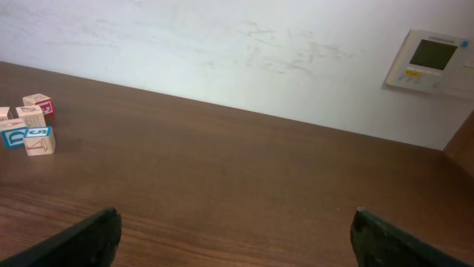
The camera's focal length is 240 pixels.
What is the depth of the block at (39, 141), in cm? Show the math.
Physical size ≈ 3.9 cm
Edges: (38, 128), (40, 154)
Size in the image = √((40 − 38)² + (154 − 128)²) = 26 px
Distance from the camera = focal length × physical size ÷ size in the image = 240 × 3.9 ÷ 26 = 36.0 cm
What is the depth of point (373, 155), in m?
0.548
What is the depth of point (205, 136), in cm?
48.6
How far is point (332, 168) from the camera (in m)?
0.465
